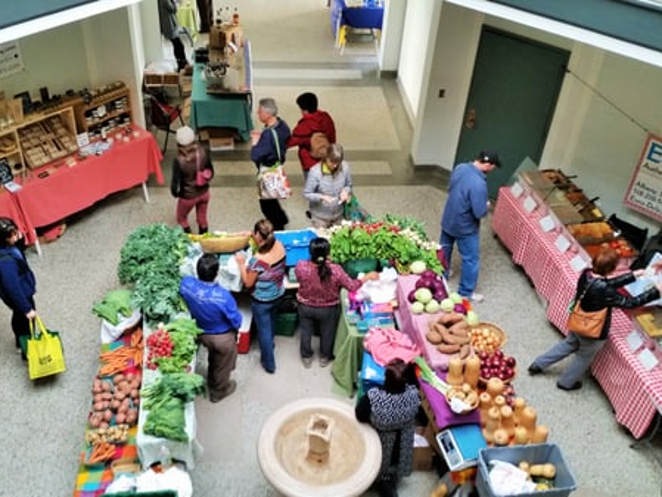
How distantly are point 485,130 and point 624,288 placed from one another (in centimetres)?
361

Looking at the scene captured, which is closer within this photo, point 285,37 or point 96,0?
point 96,0

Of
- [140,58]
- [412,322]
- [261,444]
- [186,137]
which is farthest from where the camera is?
[140,58]

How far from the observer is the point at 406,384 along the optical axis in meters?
5.24

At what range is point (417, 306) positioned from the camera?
21.4ft

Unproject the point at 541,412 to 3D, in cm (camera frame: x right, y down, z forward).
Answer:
(217, 169, 708)

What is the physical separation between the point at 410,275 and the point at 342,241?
2.61ft

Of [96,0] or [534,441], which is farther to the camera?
[96,0]

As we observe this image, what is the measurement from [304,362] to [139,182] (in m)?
3.98

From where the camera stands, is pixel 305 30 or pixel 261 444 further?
pixel 305 30

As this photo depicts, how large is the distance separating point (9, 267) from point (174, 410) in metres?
2.21

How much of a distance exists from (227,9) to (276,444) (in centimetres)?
1414

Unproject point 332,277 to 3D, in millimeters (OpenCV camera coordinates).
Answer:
(13, 291, 6725)

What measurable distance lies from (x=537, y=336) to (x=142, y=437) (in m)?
4.71

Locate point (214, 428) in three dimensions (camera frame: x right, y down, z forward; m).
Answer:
(-1.15, 1.77, 6.67)

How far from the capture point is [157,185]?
33.7 feet

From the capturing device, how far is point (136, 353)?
656 centimetres

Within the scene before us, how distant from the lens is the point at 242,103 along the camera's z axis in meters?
10.7

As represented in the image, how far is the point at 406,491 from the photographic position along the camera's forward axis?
20.4 feet

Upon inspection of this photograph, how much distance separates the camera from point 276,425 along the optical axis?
5.31 m

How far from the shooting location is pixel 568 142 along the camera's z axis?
9.04m

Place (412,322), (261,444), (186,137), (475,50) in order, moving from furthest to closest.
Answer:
(475,50) → (186,137) → (412,322) → (261,444)

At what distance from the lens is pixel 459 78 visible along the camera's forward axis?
32.7 feet
